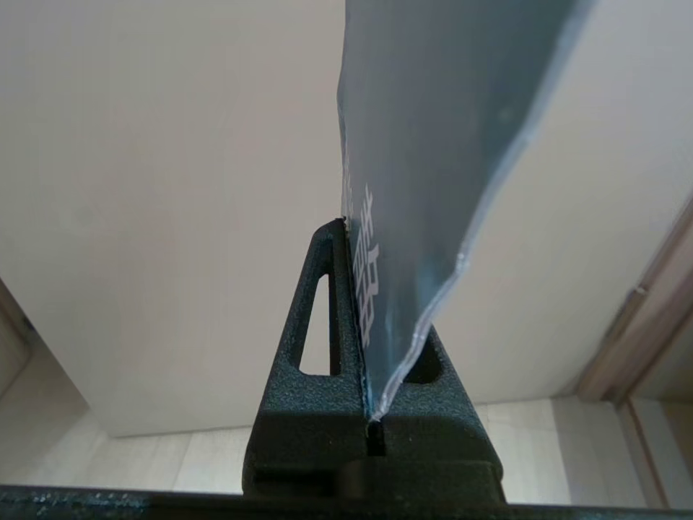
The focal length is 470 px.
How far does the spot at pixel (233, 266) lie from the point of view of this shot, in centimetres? 61.3 centimetres.
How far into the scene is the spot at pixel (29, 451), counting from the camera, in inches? 34.7 inches.
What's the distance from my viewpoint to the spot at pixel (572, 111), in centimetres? 51.5 centimetres.
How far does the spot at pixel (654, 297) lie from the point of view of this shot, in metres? 0.718 metres.
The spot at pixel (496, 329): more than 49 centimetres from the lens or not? Yes.
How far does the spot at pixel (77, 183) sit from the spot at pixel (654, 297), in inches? 31.5 inches.
